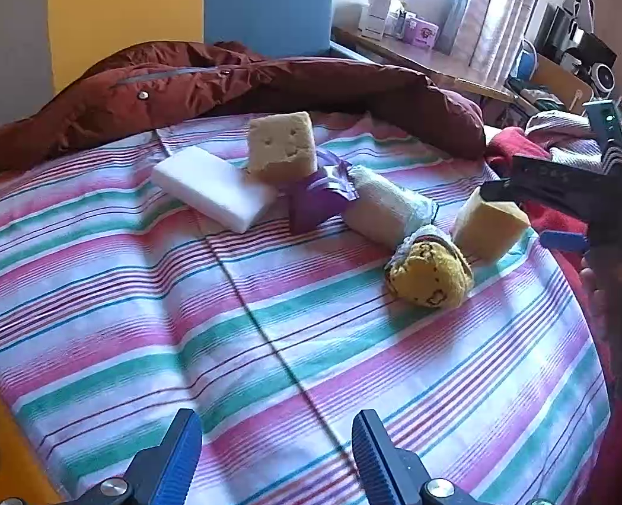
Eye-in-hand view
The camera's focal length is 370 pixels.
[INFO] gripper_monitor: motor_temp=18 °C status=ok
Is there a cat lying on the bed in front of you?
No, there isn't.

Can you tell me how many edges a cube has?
A cube has twelve edges.

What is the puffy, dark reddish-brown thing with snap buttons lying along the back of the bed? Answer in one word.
Jacket

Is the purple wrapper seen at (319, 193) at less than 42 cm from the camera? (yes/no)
Yes.

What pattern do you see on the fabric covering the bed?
Multicoloured stripes

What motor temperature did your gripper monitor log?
18 °C

